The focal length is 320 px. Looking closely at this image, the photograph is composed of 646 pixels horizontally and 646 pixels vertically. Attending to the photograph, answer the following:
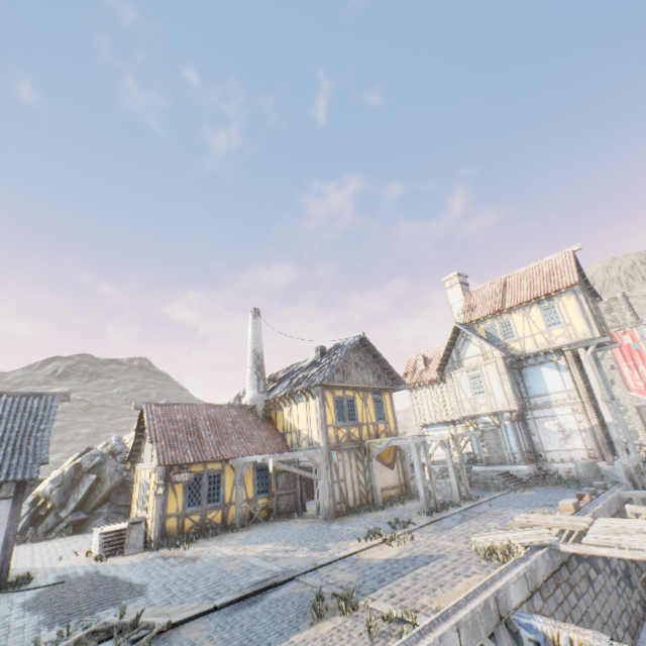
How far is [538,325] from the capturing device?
62.0ft

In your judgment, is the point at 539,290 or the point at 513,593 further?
the point at 539,290

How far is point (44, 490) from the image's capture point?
18.4 m

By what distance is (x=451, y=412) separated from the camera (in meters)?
23.1

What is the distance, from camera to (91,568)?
10.7 m

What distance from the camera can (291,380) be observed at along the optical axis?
1939cm

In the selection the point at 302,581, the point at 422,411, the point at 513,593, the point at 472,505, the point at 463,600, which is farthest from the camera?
the point at 422,411

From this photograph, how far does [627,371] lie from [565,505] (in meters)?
42.9

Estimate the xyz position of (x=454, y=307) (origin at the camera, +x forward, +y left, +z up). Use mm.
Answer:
(25109, -10240, 1216)

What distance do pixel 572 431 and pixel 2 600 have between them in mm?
23731

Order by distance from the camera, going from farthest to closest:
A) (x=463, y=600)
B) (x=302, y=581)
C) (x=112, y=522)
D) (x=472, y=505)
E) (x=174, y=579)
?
(x=112, y=522)
(x=472, y=505)
(x=174, y=579)
(x=302, y=581)
(x=463, y=600)

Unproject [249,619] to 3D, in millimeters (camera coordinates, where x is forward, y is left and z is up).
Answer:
(6348, 1438, -5822)

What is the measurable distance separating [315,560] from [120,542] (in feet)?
27.7

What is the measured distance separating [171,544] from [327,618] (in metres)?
9.11

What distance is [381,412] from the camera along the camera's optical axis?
18703 mm

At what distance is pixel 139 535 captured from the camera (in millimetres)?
12805

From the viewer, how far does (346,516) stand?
575 inches

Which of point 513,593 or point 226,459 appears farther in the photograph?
point 226,459

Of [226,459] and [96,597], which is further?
[226,459]

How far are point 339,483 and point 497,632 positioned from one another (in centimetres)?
969

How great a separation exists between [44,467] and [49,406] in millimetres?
47054

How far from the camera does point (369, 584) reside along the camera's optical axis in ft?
23.8

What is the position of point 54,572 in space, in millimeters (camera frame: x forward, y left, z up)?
(10641, 8862, -8230)
